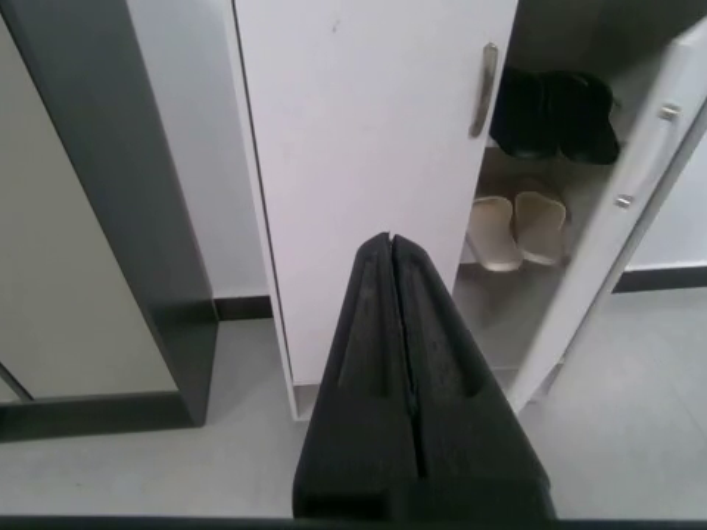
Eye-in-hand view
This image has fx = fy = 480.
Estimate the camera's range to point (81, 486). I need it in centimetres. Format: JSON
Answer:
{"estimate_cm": 83.7}
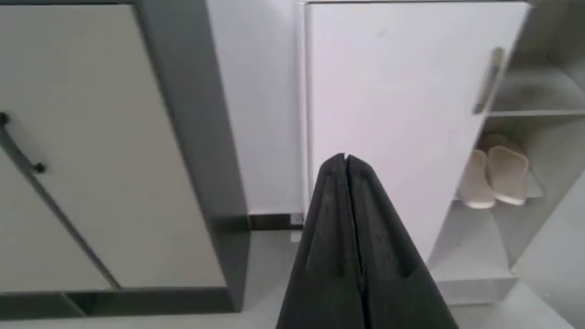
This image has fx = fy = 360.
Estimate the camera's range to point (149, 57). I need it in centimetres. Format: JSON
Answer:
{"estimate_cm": 45.7}
